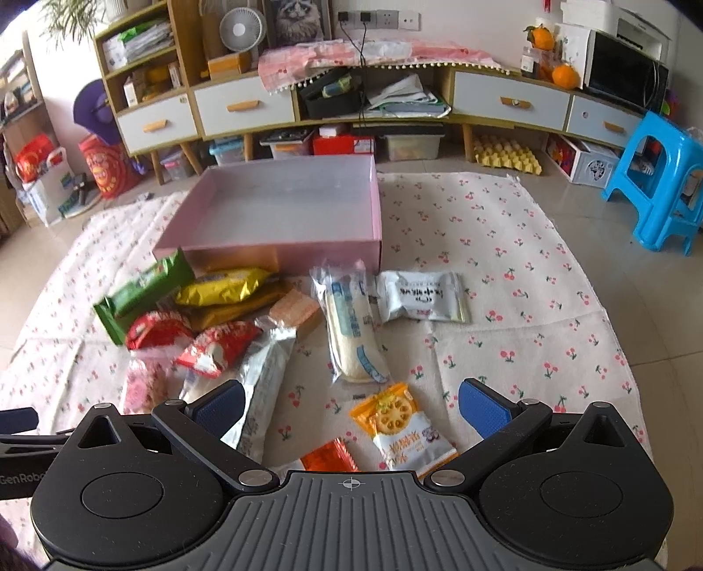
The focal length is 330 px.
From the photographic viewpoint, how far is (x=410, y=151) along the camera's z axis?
1.135 metres

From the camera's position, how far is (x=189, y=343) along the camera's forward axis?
272 mm

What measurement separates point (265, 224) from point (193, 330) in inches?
7.00

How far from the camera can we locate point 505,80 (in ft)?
2.760

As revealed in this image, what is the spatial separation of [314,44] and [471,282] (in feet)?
3.584

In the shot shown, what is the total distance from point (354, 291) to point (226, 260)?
14.0cm

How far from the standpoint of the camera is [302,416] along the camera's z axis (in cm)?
24.3

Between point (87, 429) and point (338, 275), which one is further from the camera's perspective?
point (338, 275)

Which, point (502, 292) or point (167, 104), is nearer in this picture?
point (502, 292)

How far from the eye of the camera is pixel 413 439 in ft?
0.704

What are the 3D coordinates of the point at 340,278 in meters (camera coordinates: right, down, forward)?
(-0.011, -0.022, 0.300)

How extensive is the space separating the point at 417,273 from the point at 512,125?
3.440 feet

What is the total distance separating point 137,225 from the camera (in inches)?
17.24

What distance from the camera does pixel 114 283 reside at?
1.162ft

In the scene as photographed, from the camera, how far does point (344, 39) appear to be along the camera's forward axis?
3.063 ft

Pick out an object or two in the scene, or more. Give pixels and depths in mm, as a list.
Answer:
- cherry-print cloth (505,272): 330 mm
- white sachet (422,297): 296 mm
- pink box (280,246): 310 mm
- long cream bun packet (354,330): 266 mm
- small orange cracker pouch (402,428): 220 mm

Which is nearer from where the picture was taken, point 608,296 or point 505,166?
point 608,296

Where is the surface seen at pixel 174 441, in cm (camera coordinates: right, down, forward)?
(-4.5, 3.5, 6.8)
